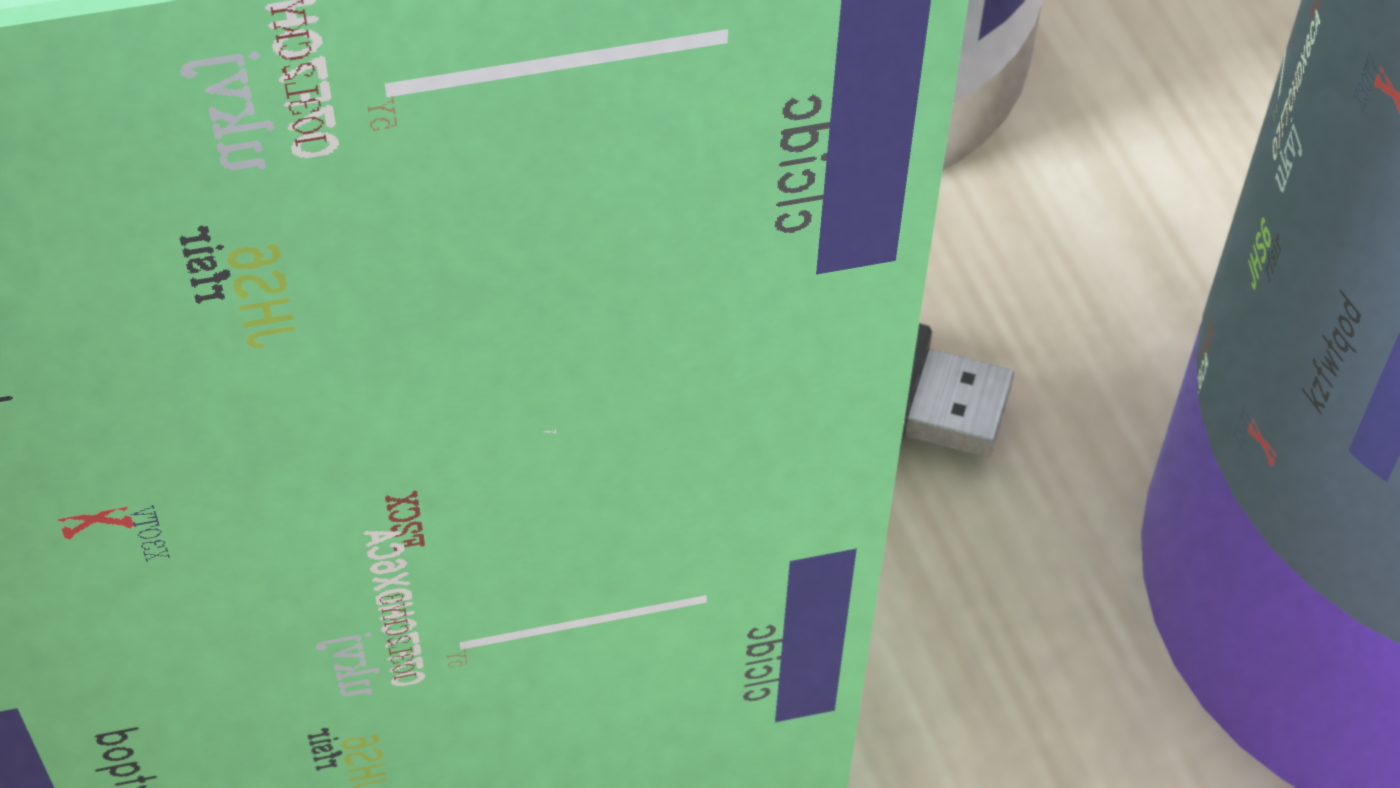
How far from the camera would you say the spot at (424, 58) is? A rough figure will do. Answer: approx. 0.17 metres
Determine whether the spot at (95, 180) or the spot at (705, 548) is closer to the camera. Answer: the spot at (95, 180)
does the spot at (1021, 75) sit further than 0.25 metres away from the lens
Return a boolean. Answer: true
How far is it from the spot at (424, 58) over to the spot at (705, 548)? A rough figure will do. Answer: approx. 0.08 metres
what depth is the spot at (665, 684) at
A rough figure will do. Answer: approx. 0.26 metres
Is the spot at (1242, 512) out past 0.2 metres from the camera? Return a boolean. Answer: true
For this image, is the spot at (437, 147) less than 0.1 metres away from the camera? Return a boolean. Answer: false
